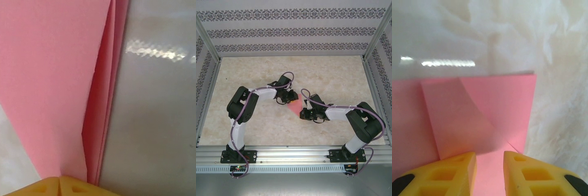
(1) How far away does the spot at (93, 40) sit from the point where this was shot, in cm?
Solution: Around 7.5 cm.
(2) distance from camera to the spot at (10, 75), in cm?
Solution: The depth is 9.4 cm.
(3) How far does the spot at (93, 40) sit from the spot at (190, 16), in cm?
Solution: Somewhere around 2.7 cm.
(4) how far away is the spot at (190, 16) from the camera in this shot
Measure in cm.
Solution: Its depth is about 6.5 cm.
(5) How far from the camera would you say the spot at (67, 38) is, in cm?
Solution: 7.8 cm, roughly.
